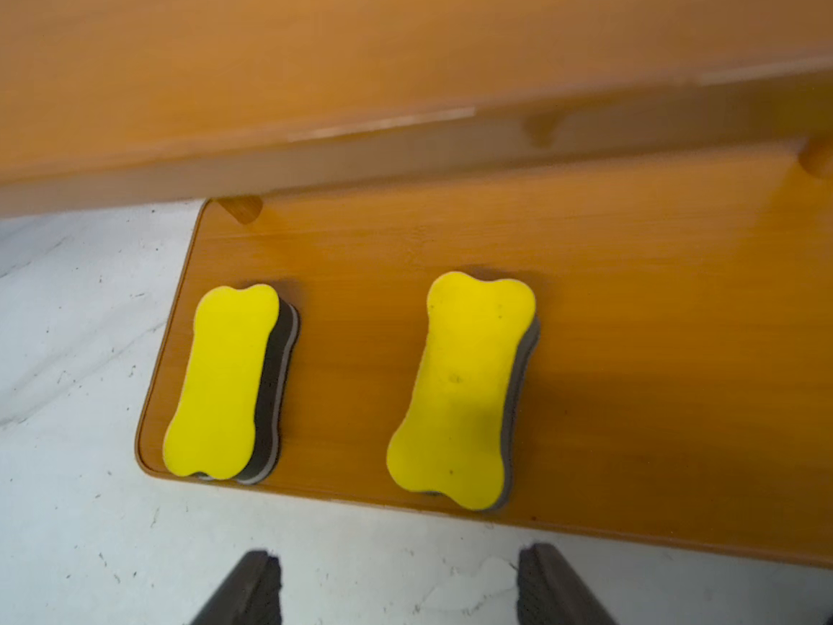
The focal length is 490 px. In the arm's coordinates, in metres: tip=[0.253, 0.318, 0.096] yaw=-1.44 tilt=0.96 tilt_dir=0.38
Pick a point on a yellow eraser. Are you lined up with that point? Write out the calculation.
Yellow eraser: pixel (448, 445)
Spot straight below the gripper: (476, 564)
Gap right in the image ≈ -0.001 m
Gap up in the image ≈ 0.031 m
Image right, in the arm's axes = (cos(yaw), sin(yaw)) = (cos(-1.44), sin(-1.44)) = (0.130, -0.991)
Image up, in the arm's axes = (-sin(yaw), cos(yaw)) = (0.991, 0.130)
Move = gap right × image right + gap up × image up = -0.001 × (0.130, -0.991) + 0.031 × (0.991, 0.130) = (0.031, 0.005) m
Goal = tip + move = (0.253, 0.318) + (0.031, 0.005) = (0.284, 0.323) m
Length of the move = √(0.031² + 0.005²) = 0.031 m
Lined up (within 0.02 m)? 0.031 ≥ 0.02, so no
